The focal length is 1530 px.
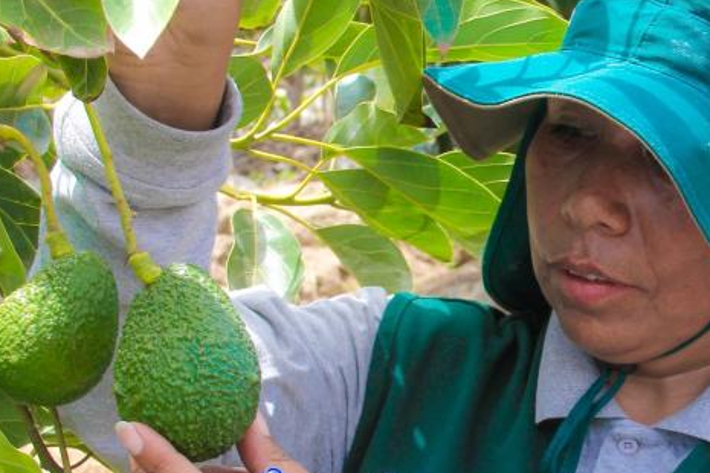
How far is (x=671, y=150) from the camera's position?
1.18 m

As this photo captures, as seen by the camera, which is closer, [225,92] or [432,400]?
[225,92]

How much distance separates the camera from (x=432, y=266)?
15.0 ft

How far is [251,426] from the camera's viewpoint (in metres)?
1.06

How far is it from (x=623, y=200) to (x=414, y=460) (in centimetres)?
32

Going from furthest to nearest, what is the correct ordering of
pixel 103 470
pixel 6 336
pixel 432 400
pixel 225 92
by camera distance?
pixel 103 470, pixel 432 400, pixel 225 92, pixel 6 336

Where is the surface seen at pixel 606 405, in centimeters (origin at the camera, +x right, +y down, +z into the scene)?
(23, 15, 136)

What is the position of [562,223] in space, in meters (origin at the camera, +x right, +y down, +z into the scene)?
(0.17, -0.01, 1.28)

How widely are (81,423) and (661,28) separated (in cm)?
58

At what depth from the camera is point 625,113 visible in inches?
46.4

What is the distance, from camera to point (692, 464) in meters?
1.31

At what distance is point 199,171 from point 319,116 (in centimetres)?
462

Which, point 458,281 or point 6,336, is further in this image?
point 458,281

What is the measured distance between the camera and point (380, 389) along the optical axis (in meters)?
1.44

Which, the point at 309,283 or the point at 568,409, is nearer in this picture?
the point at 568,409

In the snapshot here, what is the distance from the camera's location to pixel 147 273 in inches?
39.9

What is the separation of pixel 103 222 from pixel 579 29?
1.47ft

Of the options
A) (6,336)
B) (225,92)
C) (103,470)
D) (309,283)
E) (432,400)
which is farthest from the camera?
(309,283)

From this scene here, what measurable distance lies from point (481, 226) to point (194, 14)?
55 cm

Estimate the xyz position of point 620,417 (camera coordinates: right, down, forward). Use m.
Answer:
(0.24, 0.16, 1.37)

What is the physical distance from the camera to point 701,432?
1.30 metres

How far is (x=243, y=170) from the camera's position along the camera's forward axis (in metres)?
5.40

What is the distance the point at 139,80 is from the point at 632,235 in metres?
0.42
